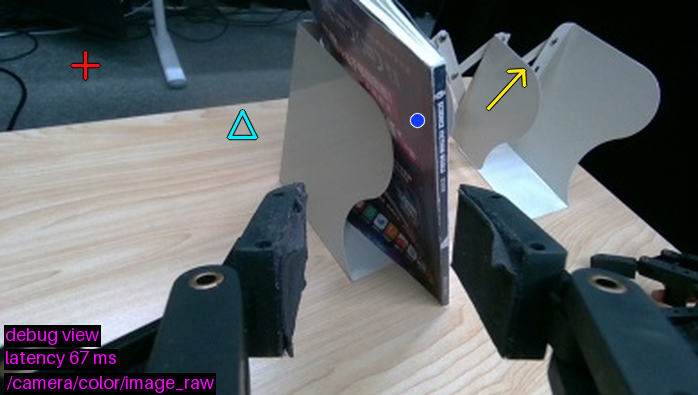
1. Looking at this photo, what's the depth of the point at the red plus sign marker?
It's about 147.9cm away.
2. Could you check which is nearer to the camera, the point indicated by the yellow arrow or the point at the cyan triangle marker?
Closer: the point indicated by the yellow arrow
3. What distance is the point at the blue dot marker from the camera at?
The point at the blue dot marker sits about 18.2cm away.
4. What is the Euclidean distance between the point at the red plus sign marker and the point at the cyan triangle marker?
Approximately 142.7cm.
